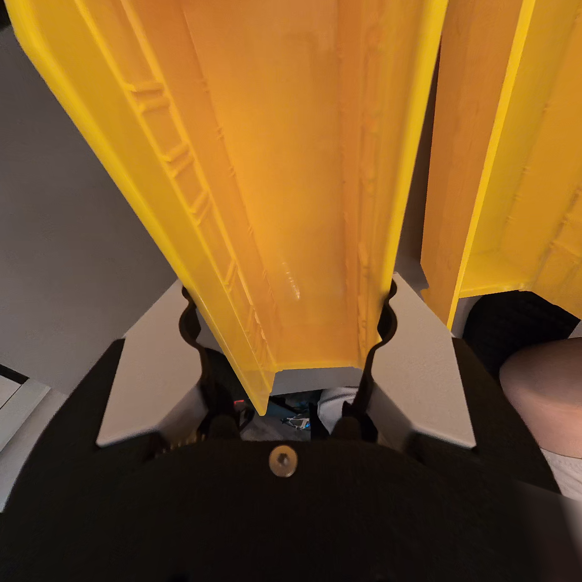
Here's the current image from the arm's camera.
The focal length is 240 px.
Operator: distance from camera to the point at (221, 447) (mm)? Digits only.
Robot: 52
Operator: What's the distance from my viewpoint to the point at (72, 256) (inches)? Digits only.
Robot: 11.7
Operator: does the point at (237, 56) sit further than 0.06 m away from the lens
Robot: Yes
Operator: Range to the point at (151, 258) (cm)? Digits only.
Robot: 29.5
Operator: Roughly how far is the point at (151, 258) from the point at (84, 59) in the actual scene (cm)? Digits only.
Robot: 25.6
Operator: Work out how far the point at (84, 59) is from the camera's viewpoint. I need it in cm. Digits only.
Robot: 6.7
